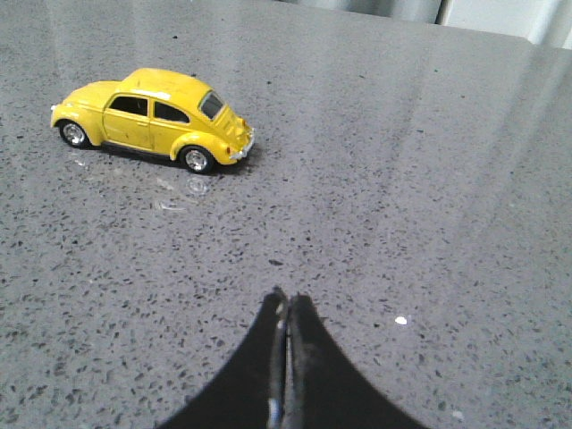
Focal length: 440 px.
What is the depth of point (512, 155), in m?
0.308
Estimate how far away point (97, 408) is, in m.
0.135
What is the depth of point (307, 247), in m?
0.206
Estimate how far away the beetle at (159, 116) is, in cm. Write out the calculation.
True size ≈ 10.4 cm
Edge pixels: (66, 97), (254, 136)
Size in pixels = √((254 - 66)² + (136 - 97)²) = 192 px
Distance = focal length × true size / size in pixels = 440 × 10.4 / 192 = 23.8 cm
